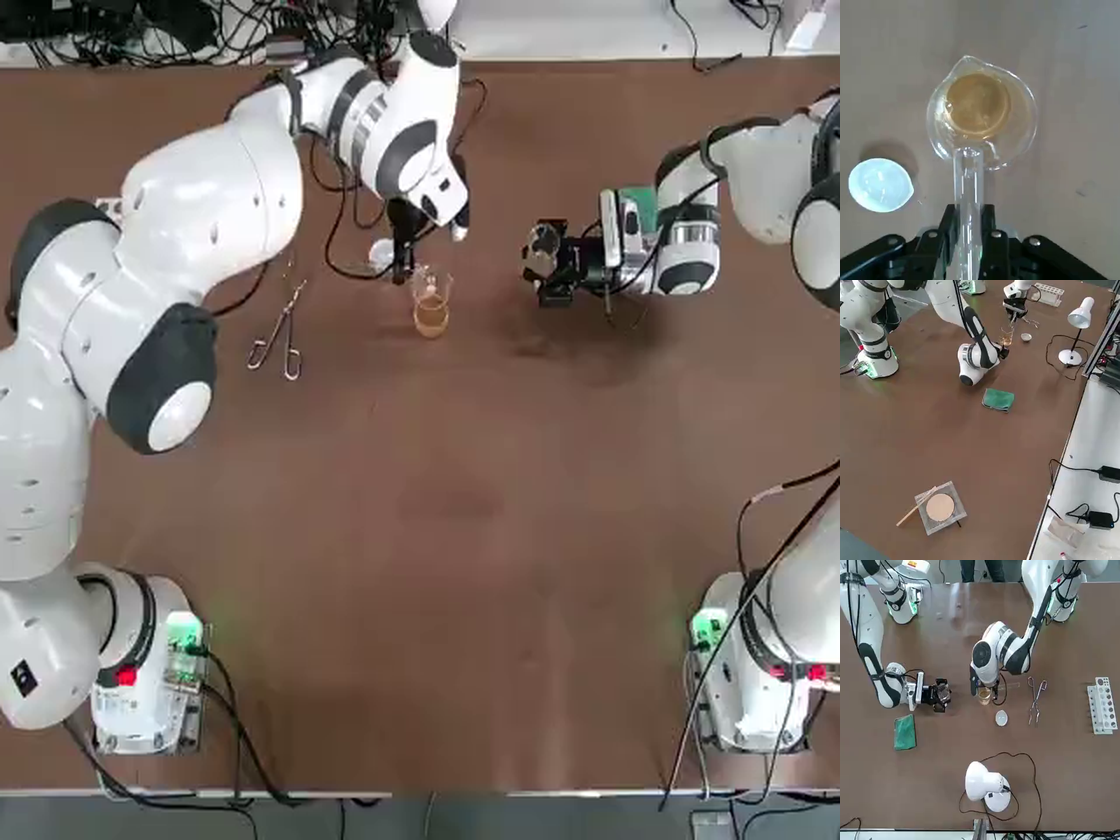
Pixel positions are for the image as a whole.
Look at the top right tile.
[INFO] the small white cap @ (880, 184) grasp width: 2.7 in
